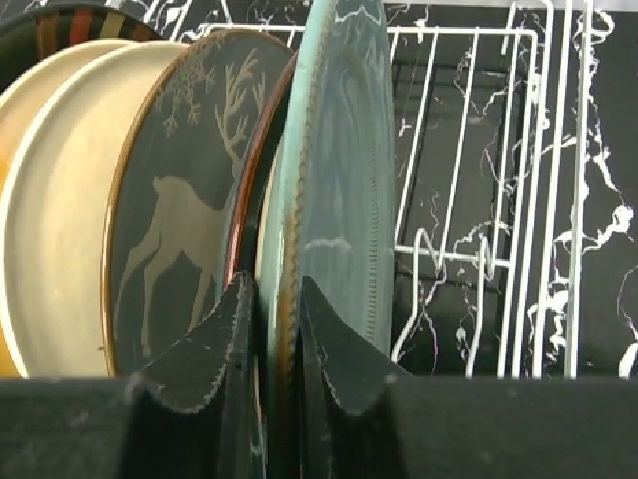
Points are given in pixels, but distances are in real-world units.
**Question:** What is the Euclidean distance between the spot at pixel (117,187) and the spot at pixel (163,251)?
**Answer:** approximately 1.9 inches

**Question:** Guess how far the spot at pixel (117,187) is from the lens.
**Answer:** approximately 6.6 inches

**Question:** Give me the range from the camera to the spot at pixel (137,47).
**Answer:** approximately 9.3 inches

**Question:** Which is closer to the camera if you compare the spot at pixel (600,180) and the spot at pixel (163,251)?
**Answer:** the spot at pixel (163,251)

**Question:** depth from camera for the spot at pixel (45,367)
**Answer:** approximately 8.2 inches

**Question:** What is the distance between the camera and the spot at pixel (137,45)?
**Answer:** approximately 9.3 inches

